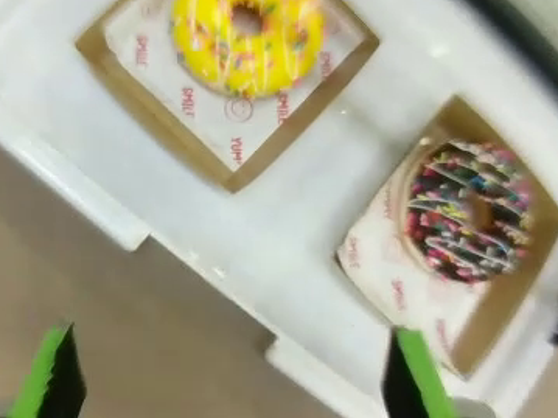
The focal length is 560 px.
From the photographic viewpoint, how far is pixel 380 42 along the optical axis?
0.343 metres

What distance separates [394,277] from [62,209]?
0.211m

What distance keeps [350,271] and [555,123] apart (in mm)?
223

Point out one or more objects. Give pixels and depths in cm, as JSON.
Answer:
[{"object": "yellow donut", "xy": [251, 20], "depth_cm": 32.7}]

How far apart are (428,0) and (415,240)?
0.590 feet

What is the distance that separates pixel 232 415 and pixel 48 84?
23.7 centimetres

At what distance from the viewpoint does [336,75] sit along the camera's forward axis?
0.349 meters

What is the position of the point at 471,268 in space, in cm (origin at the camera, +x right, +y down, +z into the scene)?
(12.3, 3.8, 34.5)

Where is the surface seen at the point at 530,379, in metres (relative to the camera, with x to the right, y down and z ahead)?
(0.188, 0.125, 0.376)

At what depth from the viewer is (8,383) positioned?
309 millimetres

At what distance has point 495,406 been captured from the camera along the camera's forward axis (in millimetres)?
364

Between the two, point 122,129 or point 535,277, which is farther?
point 535,277

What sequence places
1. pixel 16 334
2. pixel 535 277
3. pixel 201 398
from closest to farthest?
pixel 16 334
pixel 201 398
pixel 535 277

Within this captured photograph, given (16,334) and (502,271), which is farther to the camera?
(502,271)

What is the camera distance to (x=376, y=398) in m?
0.360

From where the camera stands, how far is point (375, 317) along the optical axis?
1.196 ft

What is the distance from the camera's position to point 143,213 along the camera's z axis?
0.329m

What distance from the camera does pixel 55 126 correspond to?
317 mm
